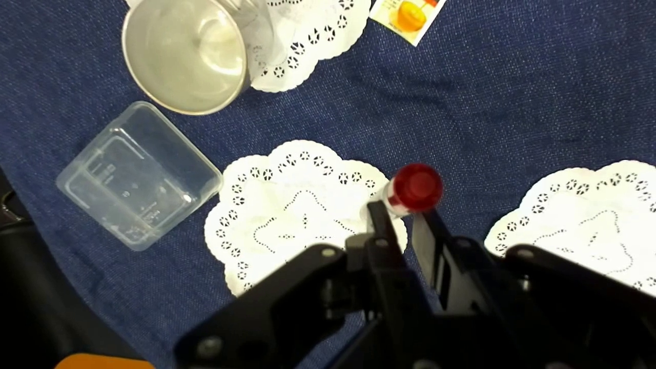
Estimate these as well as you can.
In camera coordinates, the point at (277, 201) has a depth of forty-six centimetres.
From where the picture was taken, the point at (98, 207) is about forty-one centimetres away.
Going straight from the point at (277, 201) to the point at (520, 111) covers twenty-nine centimetres.
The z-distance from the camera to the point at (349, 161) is forty-three centimetres.
